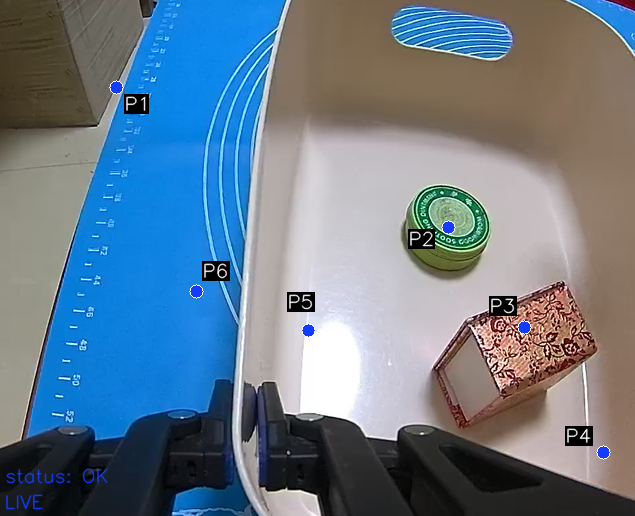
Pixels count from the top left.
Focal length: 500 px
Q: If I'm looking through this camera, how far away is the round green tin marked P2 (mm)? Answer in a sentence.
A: The round green tin marked P2 has a depth from the camera of 276 millimetres.
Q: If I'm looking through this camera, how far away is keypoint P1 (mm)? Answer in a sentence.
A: Seen from the camera, keypoint P1 lies at a depth of 1009 millimetres.
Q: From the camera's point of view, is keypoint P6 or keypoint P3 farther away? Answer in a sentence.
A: Of keypoint P3 and keypoint P6, the more remote from the camera is keypoint P6.
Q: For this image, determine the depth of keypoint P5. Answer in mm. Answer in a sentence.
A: The distance from the camera to keypoint P5 is 251 millimetres.
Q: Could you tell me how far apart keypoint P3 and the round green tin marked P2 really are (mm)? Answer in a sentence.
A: The segment joining keypoint P3 and the round green tin marked P2 has a length of 87 millimetres.
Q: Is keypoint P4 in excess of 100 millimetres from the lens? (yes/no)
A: yes
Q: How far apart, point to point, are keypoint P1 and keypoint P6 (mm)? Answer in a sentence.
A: Between keypoint P1 and keypoint P6, the distance is 926 millimetres.
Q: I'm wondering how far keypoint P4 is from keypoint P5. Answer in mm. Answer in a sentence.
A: Going straight from keypoint P5 to keypoint P4 covers 173 millimetres.
